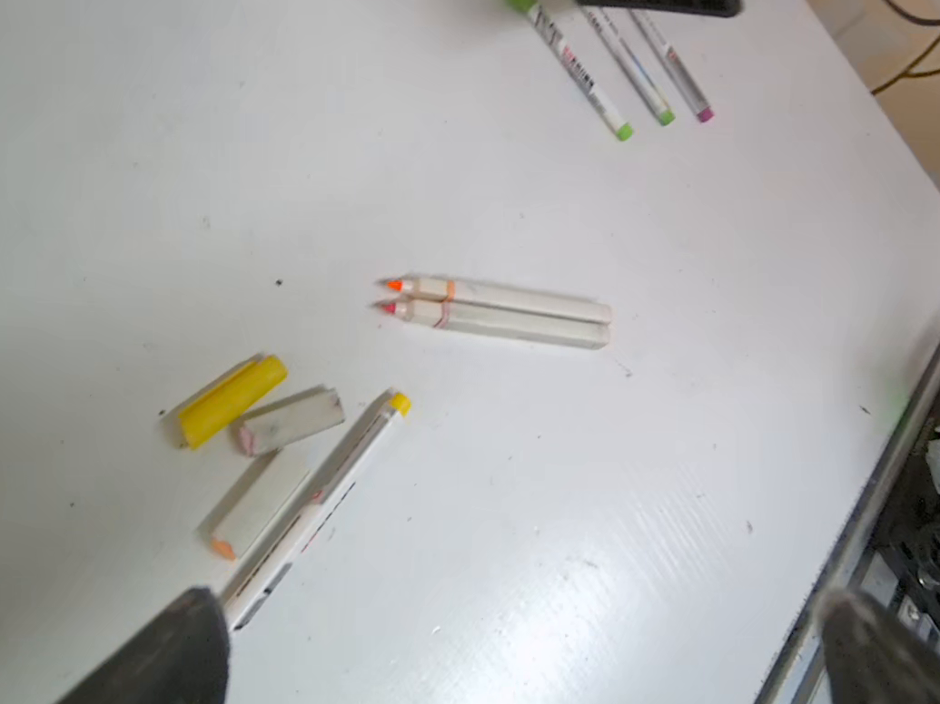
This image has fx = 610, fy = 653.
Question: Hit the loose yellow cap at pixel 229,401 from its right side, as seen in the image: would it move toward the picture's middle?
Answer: no

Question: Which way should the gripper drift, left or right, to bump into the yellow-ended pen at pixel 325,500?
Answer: left

